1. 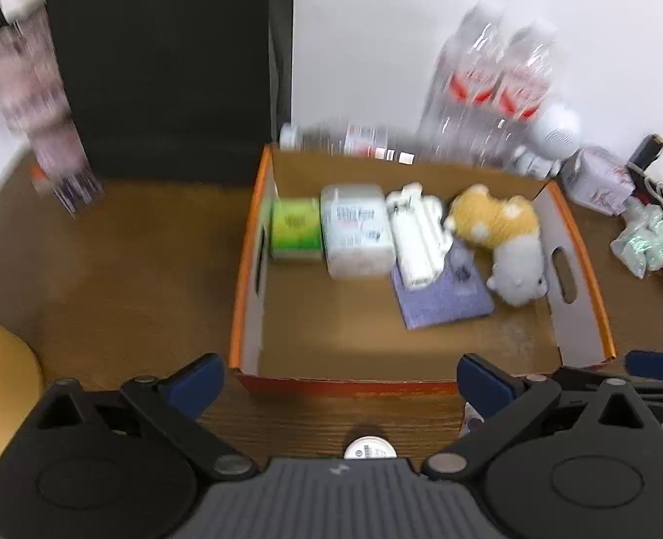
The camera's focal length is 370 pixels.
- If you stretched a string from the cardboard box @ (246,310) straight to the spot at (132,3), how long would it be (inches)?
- 11.3 inches.
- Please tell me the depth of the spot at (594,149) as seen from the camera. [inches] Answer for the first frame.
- 17.4 inches.
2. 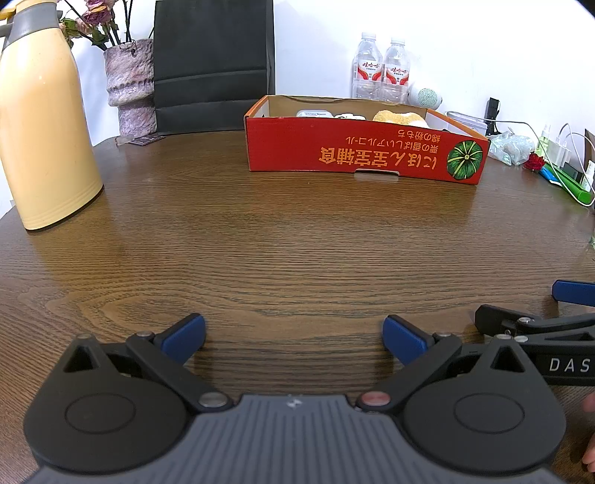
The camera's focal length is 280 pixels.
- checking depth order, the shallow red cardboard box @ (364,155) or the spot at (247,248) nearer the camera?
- The spot at (247,248).
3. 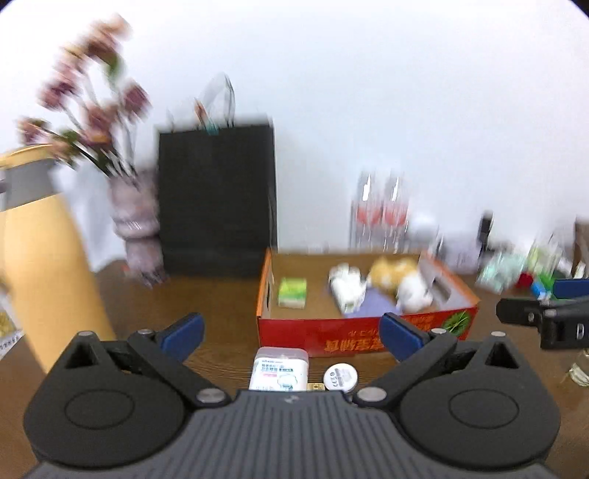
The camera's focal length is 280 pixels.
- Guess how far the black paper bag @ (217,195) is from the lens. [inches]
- 20.6 inches.
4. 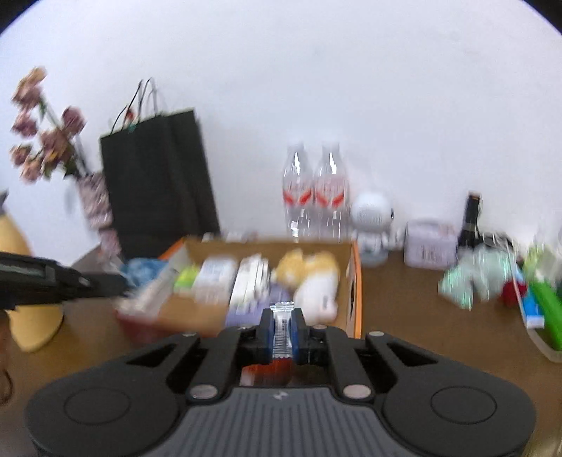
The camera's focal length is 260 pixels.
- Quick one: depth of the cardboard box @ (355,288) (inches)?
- 12.5 inches.
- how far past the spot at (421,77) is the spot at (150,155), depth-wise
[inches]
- 3.6 inches.
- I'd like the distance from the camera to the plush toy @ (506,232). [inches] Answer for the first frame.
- 13.7 inches.
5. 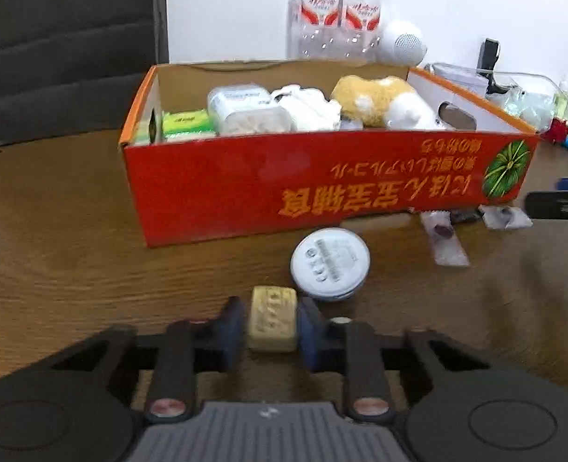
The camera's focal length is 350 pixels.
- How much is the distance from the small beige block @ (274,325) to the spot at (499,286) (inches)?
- 5.9 inches.
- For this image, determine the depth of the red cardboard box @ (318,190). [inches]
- 8.3 inches.
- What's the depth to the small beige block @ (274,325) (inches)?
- 5.8 inches.
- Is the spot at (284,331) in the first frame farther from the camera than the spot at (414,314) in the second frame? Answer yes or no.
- Yes.
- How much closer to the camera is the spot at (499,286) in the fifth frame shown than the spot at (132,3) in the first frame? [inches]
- 1.2 inches.
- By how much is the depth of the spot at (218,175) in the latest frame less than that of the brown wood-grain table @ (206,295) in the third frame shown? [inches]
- 12.8 inches.
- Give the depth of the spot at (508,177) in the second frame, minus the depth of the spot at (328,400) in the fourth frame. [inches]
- 13.2 inches.
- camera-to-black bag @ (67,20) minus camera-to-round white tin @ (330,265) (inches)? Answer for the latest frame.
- 4.1 inches.
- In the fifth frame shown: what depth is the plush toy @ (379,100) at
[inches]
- 13.9 inches.
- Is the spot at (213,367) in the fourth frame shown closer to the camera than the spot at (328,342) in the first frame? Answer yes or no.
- Yes.
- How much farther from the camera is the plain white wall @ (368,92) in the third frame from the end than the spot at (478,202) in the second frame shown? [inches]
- 9.8 inches.
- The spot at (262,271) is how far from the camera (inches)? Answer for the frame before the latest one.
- 16.8 inches.
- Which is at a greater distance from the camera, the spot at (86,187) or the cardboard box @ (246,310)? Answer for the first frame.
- The spot at (86,187).
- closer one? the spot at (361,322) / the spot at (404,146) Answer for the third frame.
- The spot at (361,322).
